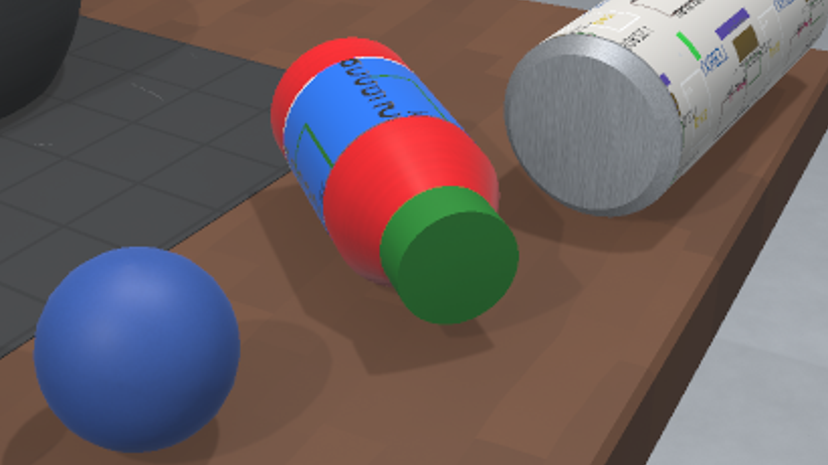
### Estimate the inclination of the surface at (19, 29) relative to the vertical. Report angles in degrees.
8

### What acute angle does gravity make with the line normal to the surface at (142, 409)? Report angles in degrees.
90

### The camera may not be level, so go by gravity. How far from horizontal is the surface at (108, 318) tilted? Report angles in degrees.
38

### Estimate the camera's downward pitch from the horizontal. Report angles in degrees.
30

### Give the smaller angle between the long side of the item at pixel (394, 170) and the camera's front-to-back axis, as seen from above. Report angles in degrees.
19

